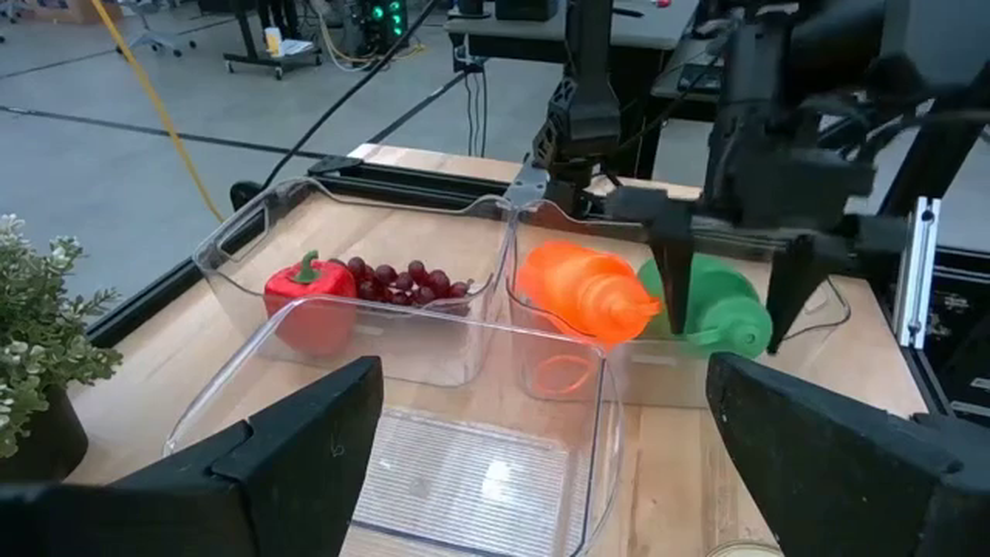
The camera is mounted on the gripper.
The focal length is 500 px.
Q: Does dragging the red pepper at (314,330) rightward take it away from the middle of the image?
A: No
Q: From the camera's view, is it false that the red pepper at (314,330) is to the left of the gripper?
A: No
